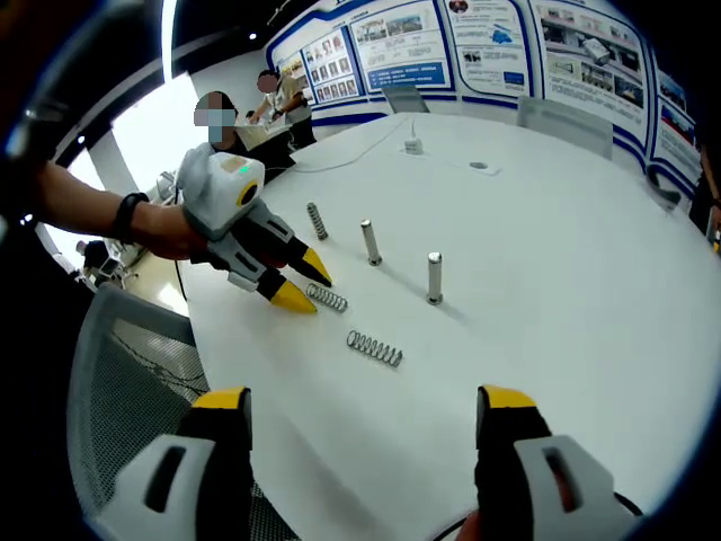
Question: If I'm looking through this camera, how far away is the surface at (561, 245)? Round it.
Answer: 24 centimetres

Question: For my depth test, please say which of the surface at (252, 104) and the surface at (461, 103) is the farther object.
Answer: the surface at (252, 104)

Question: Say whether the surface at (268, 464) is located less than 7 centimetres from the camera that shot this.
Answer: no

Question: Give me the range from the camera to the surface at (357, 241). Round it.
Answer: 32 centimetres

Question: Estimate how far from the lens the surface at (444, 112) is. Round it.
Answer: 182 centimetres

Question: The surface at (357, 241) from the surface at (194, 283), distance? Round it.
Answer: 31 centimetres

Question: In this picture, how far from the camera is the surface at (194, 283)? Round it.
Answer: 35 centimetres

